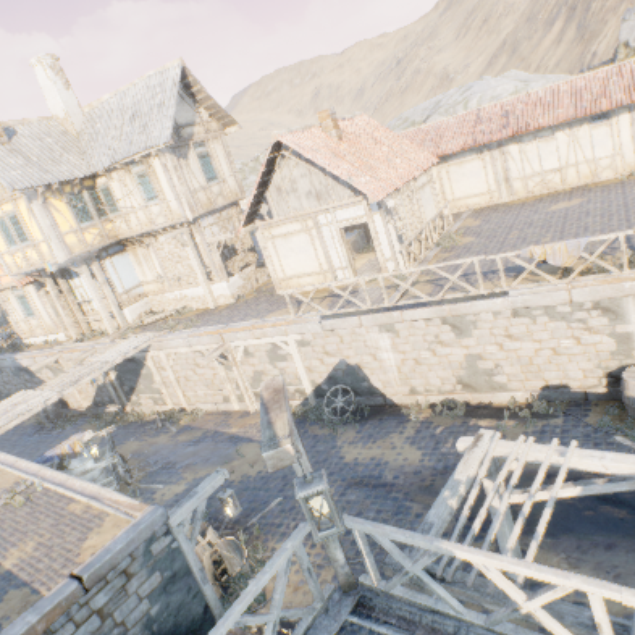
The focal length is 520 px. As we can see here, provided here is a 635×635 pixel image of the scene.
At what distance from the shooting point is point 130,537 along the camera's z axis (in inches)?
361

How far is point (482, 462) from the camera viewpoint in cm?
846

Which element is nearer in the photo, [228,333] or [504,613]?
[504,613]

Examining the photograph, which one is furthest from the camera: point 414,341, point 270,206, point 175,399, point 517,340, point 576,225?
point 175,399

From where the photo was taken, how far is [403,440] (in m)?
15.0

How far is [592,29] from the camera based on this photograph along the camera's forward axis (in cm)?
5393

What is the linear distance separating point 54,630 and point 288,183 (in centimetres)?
1517

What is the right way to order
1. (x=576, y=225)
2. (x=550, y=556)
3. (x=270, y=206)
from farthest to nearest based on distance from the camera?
1. (x=270, y=206)
2. (x=576, y=225)
3. (x=550, y=556)

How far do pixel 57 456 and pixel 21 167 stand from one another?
12600mm

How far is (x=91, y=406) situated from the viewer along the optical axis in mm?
25315

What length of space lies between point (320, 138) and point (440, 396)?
10436mm

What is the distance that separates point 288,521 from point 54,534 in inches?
215

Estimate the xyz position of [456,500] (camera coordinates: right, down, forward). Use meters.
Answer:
(2.11, 2.75, 7.73)

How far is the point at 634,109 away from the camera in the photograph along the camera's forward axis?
68.9ft

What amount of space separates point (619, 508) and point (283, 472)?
8837mm

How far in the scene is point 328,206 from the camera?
18.9 m

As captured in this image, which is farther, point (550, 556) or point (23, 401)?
point (23, 401)

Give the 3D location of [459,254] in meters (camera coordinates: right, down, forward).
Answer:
(5.30, -2.36, 18.98)

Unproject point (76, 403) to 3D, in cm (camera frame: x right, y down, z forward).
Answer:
(-1171, 416, 2577)

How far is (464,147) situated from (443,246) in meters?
6.46

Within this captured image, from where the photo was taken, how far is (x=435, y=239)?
2097cm

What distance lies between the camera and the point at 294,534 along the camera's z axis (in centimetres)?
601
